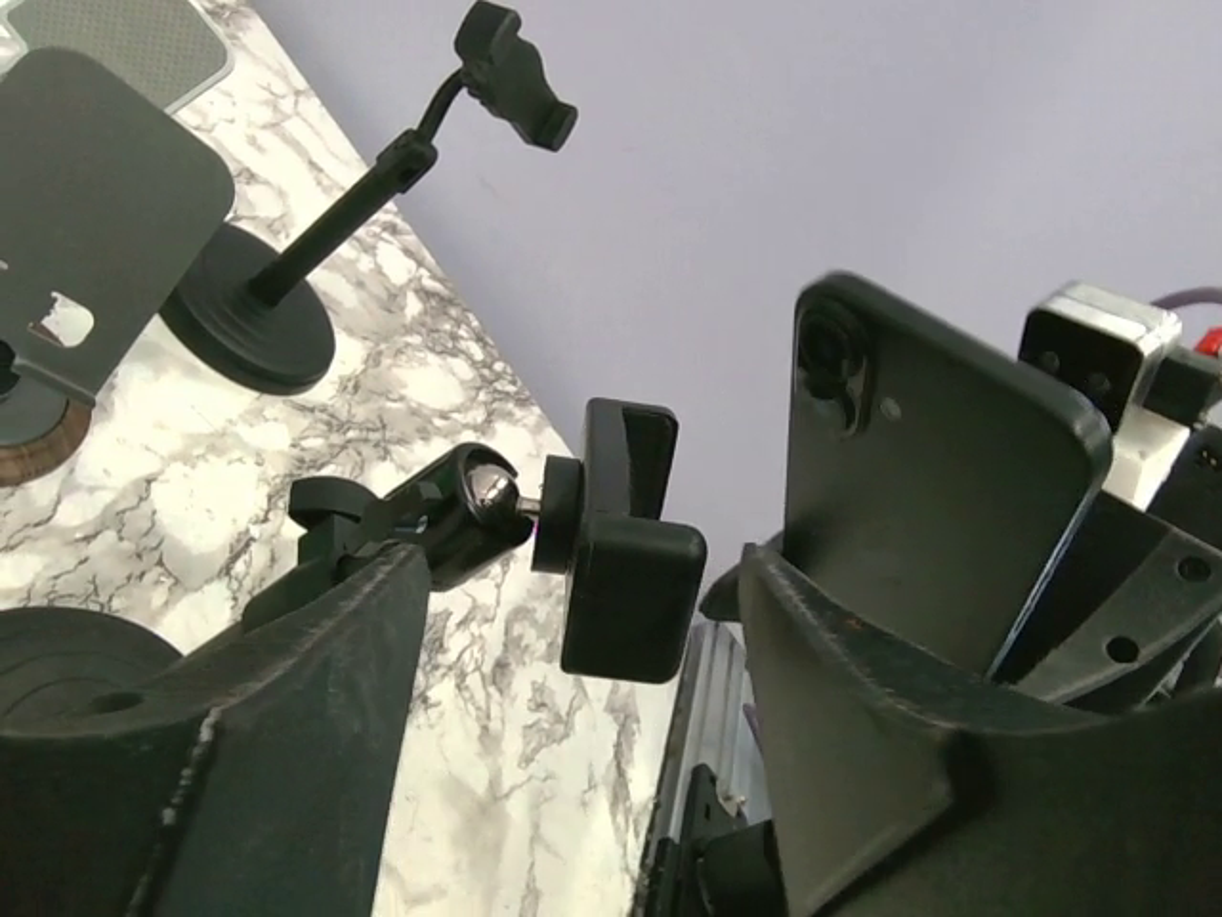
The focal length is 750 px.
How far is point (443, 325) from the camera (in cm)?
63.7
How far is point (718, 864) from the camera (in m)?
0.50
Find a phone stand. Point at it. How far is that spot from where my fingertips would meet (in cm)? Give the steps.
Where the fingertips would meet: pixel (583, 563), depth ≈ 14.9 cm
Phone stand: pixel (243, 310), depth ≈ 40.8 cm
Ahead = object depth − fingertip depth = 40.8 − 14.9 = 25.9 cm
Right of the fingertips ≈ -19.8 cm
Down from the fingertips ≈ -10.5 cm
Straight-line distance = √(ahead² + right² + down²) = √(25.9² + (-19.8)² + (-10.5)²) = 34.3 cm
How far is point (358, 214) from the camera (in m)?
0.39
